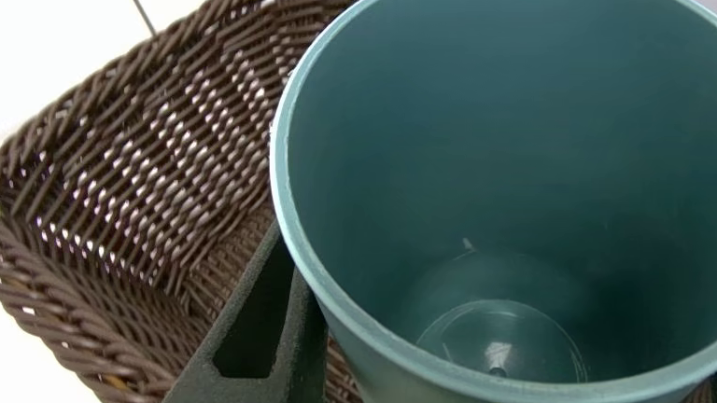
viewer distance to the blue-grey cup seen at 543,188: 5 inches.
shallower of the spot at 0,162 and the spot at 499,292: The spot at 499,292.
the spot at 102,163 or the spot at 125,384 farther away: The spot at 102,163.
the spot at 633,392 camera depth: 2 inches.
